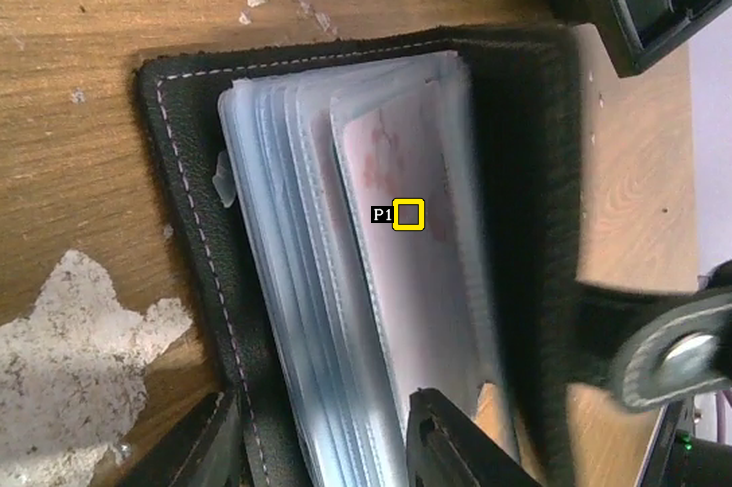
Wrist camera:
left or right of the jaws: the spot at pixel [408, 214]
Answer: Right, that's it.
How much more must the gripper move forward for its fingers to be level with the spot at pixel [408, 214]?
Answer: Close to 1.9 centimeters.
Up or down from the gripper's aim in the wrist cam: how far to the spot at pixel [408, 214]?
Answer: Nudge it 3.3 centimeters up.
